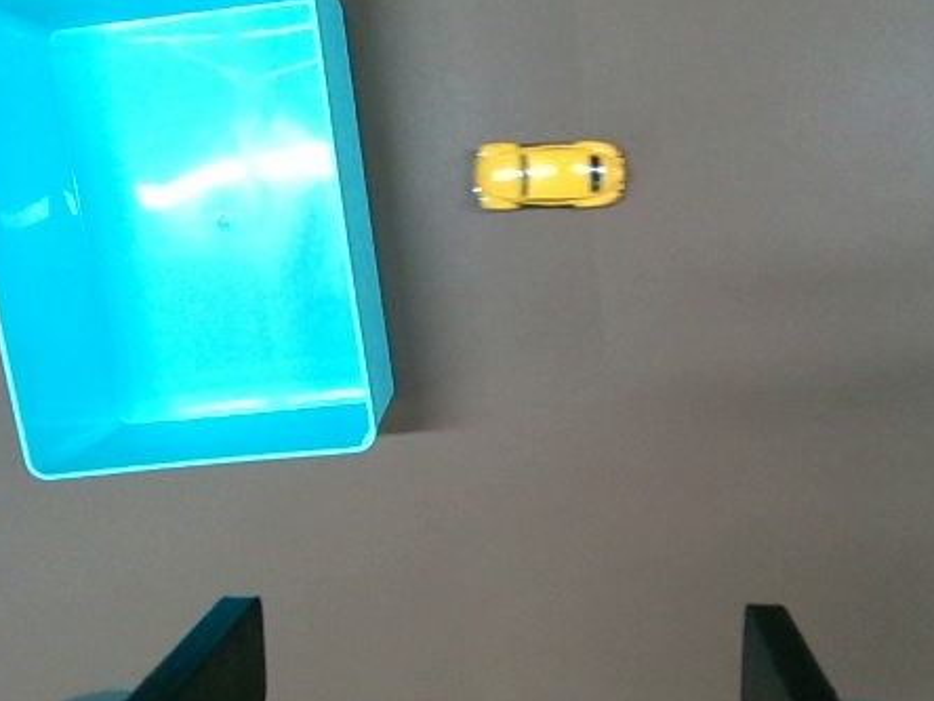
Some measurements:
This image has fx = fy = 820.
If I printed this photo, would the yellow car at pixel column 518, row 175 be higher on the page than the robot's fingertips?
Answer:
yes
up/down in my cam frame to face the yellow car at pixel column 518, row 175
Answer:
up
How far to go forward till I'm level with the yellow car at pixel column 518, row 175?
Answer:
42.2 centimeters
